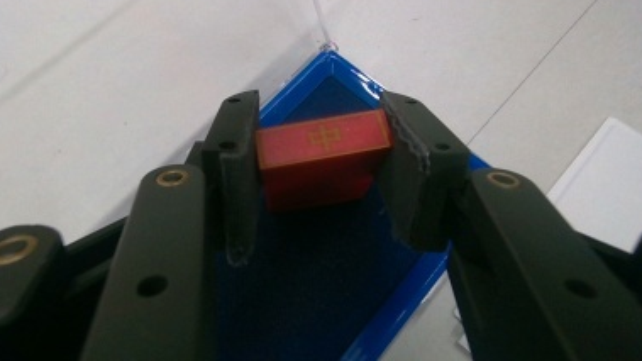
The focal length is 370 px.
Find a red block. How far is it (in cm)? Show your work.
Position in the image: (321, 155)
Opposite edges: (260, 172), (389, 150)
Apparent size = √((389 - 260)² + (172 - 150)²) = 131 px
Physical size ≈ 3.4 cm
Depth = focal length · physical size / apparent size = 370 · 3.4 / 131 = 9.6 cm
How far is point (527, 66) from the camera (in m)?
0.16
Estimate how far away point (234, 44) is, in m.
0.17
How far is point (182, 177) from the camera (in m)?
0.08
